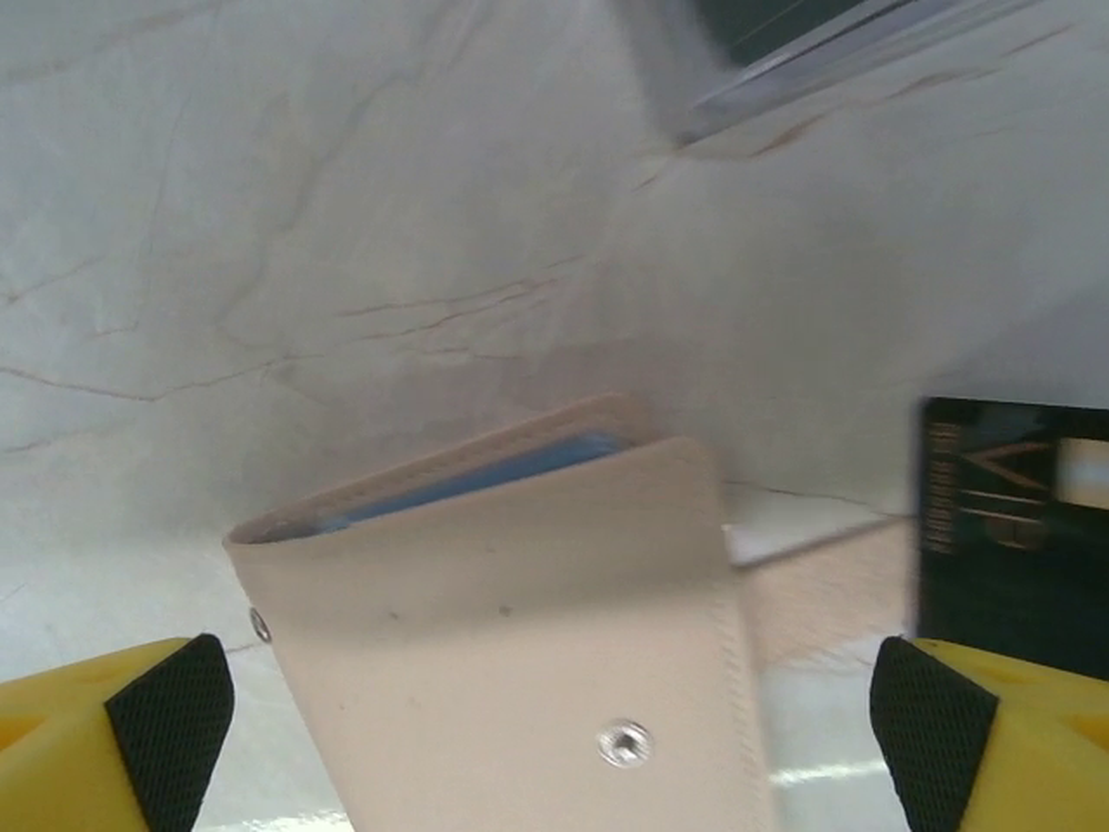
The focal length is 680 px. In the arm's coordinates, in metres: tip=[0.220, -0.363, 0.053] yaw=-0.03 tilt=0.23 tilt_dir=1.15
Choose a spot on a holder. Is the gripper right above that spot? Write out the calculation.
Holder: at (520, 642)
Where the gripper would land: (538, 602)
Error right in the image: about -0.003 m
Error up in the image: about -0.008 m
Image right, in the arm's axes = (cos(yaw), sin(yaw)) = (cos(-0.03), sin(-0.03)) = (1.000, -0.030)
Image up, in the arm's axes = (-sin(yaw), cos(yaw)) = (0.030, 1.000)
Move = error right * image right + error up * image up = -0.003 * (1.000, -0.030) + (-0.008) * (0.030, 1.000) = (-0.003, -0.008) m
Target = tip + move = (0.220, -0.363) + (-0.003, -0.008) = (0.217, -0.371) m
Distance to move = sqrt((-0.003)^2 + (-0.008)^2) = 0.009 m
Lined up (within 0.02 m)? 0.009 < 0.02, so yes
